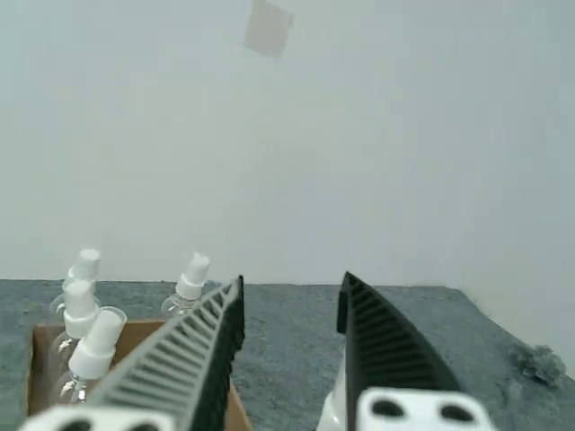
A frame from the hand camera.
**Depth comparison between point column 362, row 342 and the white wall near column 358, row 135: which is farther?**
The white wall near column 358, row 135 is further.

